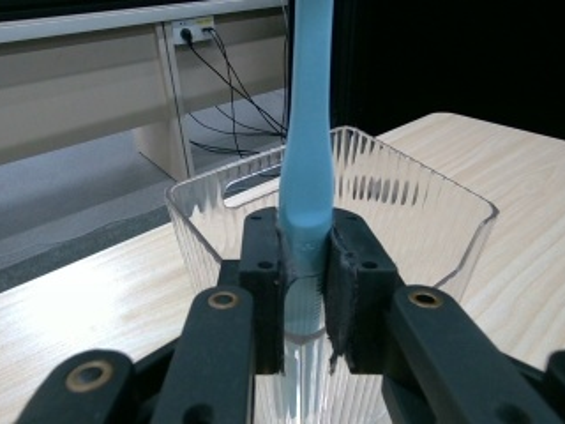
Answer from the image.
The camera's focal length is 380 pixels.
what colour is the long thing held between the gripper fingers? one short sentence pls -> It is light blue.
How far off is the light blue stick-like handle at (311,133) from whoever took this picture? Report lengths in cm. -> 8.5 centimetres
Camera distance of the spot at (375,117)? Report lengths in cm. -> 138.0 centimetres
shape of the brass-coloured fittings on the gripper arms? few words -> round, ring-shaped
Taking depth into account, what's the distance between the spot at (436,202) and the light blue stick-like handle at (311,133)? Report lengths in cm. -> 11.1 centimetres
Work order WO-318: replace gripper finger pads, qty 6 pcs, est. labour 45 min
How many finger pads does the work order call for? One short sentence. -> The work order calls for 6 pcs.
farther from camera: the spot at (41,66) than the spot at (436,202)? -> yes
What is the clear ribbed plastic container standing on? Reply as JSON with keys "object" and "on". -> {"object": "clear ribbed plastic container", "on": "wood-grain table"}
